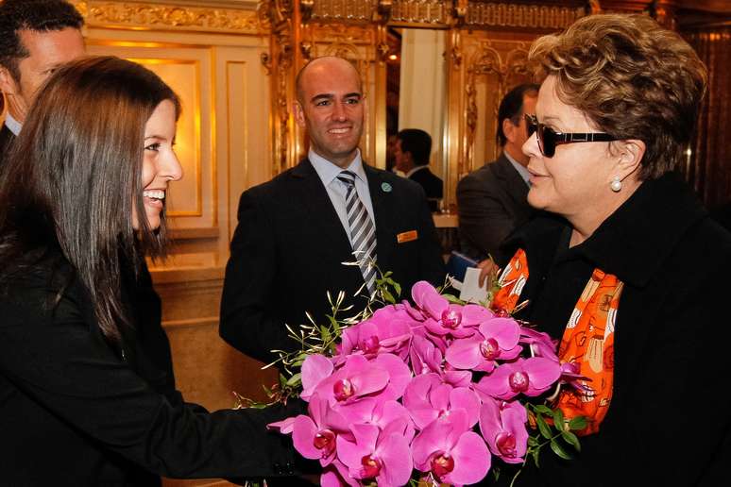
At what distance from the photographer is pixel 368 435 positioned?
113 cm

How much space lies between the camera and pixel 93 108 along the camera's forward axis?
1.39 m

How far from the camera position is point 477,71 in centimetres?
614

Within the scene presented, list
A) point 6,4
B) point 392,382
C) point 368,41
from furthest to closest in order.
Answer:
1. point 368,41
2. point 6,4
3. point 392,382

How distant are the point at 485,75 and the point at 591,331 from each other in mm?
4978

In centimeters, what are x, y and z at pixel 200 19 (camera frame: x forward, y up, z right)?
(630, 198, -146)

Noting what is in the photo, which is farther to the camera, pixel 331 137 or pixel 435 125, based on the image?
pixel 435 125

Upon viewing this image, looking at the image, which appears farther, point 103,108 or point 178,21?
point 178,21

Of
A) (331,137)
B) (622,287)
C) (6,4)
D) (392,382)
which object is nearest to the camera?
(392,382)

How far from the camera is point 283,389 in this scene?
140 centimetres

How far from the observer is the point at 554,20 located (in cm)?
632

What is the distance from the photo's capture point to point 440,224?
5.94 meters

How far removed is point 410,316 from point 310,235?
1.27 metres

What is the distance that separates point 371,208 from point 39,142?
5.07ft

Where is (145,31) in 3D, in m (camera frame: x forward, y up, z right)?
(6.10, 1.82, -1.88)

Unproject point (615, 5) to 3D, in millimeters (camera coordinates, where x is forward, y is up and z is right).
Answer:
(6469, 2164, 2267)

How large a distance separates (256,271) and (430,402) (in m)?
1.44

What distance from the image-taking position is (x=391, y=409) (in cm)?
116

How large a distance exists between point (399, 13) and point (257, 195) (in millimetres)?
3942

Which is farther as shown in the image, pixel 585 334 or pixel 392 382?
pixel 585 334

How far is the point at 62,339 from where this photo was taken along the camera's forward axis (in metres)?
1.27

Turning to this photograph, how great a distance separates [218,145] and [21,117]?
4234mm

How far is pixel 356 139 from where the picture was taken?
9.32 feet
